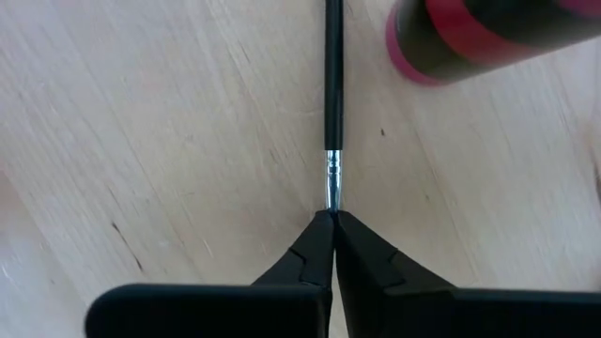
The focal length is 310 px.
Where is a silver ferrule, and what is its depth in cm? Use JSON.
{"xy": [332, 154], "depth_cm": 9.1}
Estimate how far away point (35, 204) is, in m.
0.09
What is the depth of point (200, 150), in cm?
9.0
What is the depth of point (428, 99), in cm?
8.8
